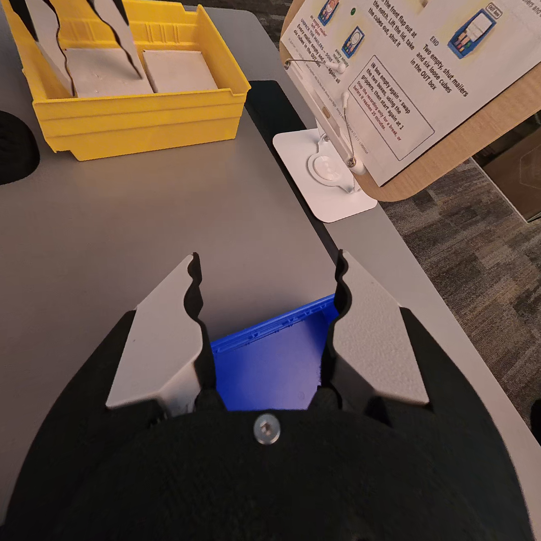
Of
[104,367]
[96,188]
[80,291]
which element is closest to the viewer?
[104,367]

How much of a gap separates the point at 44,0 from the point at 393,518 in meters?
0.496

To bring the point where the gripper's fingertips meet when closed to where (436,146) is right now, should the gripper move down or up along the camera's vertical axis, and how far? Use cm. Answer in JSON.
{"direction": "up", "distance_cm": 12.2}

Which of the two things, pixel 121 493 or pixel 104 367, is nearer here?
pixel 121 493

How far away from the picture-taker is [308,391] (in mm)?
317

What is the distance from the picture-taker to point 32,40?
34.4 cm

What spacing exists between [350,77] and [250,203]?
0.222m

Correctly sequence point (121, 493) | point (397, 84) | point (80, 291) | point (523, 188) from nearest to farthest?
1. point (121, 493)
2. point (397, 84)
3. point (80, 291)
4. point (523, 188)

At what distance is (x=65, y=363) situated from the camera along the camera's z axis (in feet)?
0.865

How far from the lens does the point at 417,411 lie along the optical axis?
2.24 inches

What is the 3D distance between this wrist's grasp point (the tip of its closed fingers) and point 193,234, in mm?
243

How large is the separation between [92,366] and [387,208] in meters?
1.756

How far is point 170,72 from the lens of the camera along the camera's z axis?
0.391 m

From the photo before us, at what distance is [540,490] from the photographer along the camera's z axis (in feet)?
1.156

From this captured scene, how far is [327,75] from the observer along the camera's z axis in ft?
1.032

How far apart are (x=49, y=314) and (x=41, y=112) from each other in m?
0.241

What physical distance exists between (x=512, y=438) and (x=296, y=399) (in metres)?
0.379

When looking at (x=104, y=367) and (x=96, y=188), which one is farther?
(x=96, y=188)

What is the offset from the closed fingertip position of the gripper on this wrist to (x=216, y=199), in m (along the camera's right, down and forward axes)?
(-0.092, -0.109, 0.240)

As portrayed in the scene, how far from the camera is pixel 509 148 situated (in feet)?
6.023

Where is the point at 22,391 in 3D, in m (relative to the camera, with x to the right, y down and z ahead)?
(-0.269, 0.131, 0.246)

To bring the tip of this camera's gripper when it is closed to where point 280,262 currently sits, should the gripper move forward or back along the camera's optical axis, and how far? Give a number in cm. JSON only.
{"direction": "forward", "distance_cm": 22.8}

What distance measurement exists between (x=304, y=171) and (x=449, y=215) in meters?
1.765

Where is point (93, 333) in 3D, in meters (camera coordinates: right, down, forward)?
(-0.219, 0.078, 0.281)

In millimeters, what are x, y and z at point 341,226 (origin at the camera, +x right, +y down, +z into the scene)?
(137, -86, 442)

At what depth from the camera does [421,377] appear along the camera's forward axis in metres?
0.064
